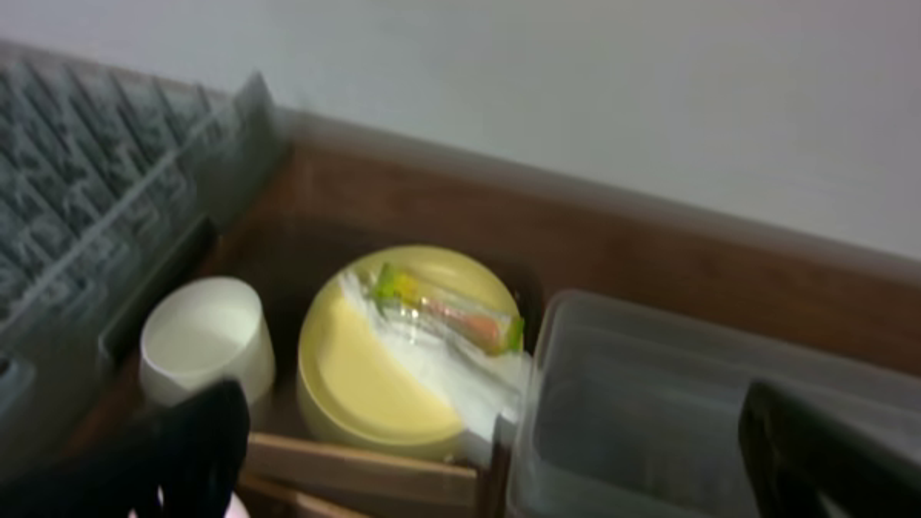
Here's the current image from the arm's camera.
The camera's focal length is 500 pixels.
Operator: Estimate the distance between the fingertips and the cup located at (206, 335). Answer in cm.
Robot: approx. 33.7 cm
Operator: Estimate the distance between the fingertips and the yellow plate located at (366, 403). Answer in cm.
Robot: approx. 33.9 cm
